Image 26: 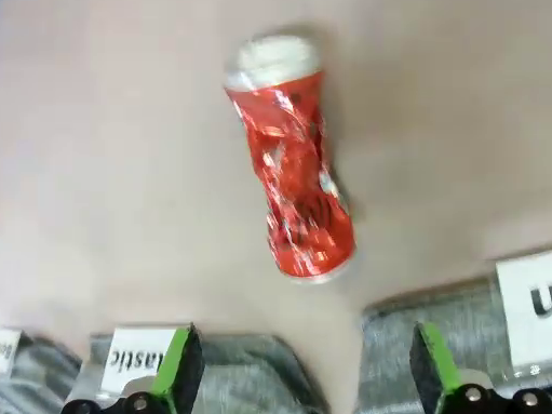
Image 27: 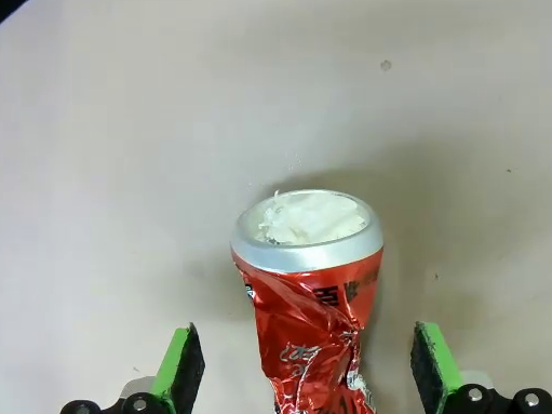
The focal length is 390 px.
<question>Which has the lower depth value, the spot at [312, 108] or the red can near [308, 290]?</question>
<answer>red can near [308, 290]</answer>
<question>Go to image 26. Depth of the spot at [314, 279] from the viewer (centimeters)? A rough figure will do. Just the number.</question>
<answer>23</answer>
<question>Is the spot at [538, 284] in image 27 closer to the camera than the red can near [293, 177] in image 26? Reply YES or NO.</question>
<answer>YES</answer>
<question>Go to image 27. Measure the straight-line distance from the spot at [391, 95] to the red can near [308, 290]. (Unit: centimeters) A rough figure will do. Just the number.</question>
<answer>8</answer>
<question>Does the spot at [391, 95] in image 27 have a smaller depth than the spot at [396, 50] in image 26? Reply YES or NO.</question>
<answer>YES</answer>
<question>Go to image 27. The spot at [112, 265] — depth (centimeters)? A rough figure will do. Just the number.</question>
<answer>19</answer>
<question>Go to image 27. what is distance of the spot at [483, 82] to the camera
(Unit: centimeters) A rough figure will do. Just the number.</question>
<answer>13</answer>
